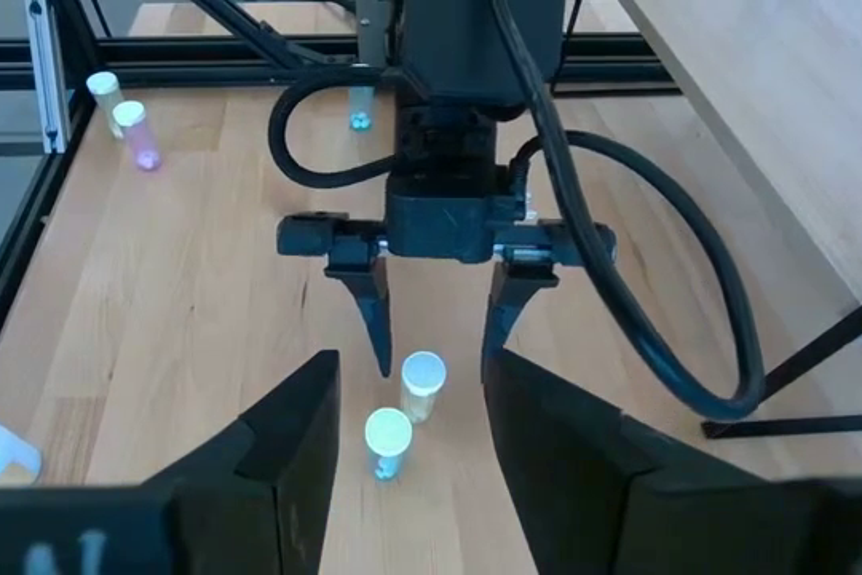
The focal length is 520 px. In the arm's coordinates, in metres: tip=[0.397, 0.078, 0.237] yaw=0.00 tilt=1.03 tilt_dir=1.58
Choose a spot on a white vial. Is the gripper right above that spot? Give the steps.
White vial: at (423, 374)
Where the gripper would land: (398, 572)
Offset right in the picture ≈ 0.016 m
Offset up in the picture ≈ 0.098 m
Picture right, in the arm's axes = (cos(yaw), sin(yaw)) = (cos(0.00), sin(0.00)) = (1.000, 0.000)
Picture up, in the arm's axes = (-sin(yaw), cos(yaw)) = (0.000, 1.000)
Move = offset right × picture right + offset up × picture up = 0.016 × (1.000, 0.000) + 0.098 × (0.000, 1.000) = (0.016, 0.098) m
Goal = tip + move = (0.397, 0.078) + (0.016, 0.098) = (0.413, 0.176) m
Length of the move = √(0.016² + 0.098²) = 0.099 m
Lined up (within 0.02 m)? 0.099 ≥ 0.02, so no
